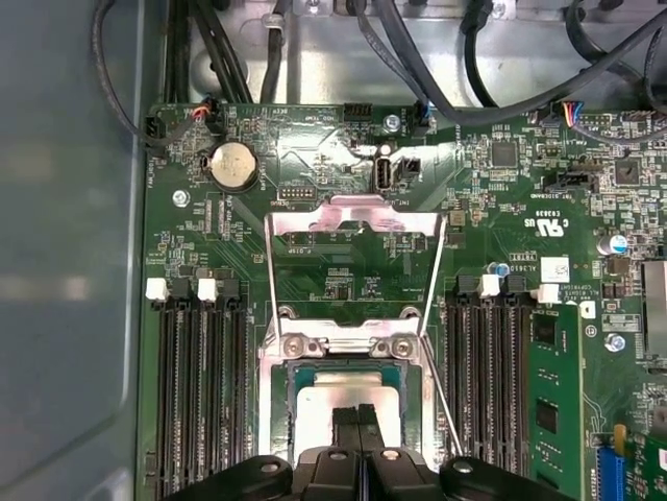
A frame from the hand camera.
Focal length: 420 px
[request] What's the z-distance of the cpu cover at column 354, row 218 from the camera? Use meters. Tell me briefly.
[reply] About 0.139 metres from the camera.
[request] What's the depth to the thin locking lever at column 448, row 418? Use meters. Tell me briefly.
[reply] Estimated at 0.178 metres.
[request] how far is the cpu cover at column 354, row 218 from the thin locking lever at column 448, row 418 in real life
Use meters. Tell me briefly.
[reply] About 0.101 metres.
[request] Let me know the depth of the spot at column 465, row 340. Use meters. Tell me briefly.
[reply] 0.180 metres from the camera.
